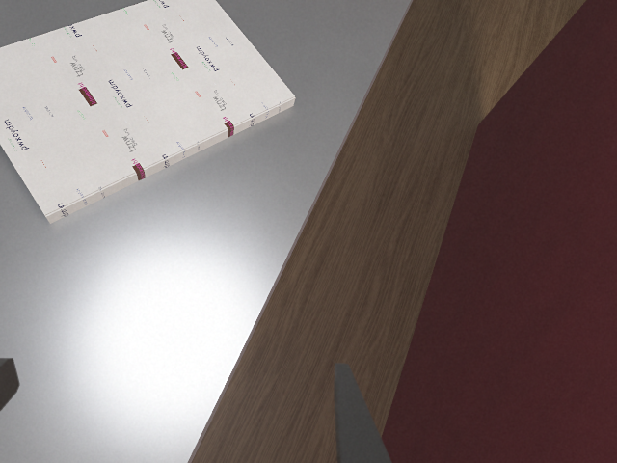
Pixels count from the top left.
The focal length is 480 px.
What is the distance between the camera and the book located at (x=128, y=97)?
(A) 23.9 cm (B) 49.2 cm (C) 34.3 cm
(C) 34.3 cm

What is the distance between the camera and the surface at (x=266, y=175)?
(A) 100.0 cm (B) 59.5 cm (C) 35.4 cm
(C) 35.4 cm

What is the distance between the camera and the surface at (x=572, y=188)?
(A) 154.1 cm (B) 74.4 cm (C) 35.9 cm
(B) 74.4 cm

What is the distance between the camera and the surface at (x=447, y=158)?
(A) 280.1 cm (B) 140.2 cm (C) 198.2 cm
(B) 140.2 cm

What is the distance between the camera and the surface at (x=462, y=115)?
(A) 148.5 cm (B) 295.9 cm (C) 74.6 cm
(A) 148.5 cm

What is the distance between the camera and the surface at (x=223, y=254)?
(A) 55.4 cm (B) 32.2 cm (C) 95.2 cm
(B) 32.2 cm

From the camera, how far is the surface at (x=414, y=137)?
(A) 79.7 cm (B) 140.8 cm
(B) 140.8 cm

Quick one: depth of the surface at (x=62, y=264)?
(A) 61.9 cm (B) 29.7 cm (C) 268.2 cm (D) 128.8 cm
(B) 29.7 cm

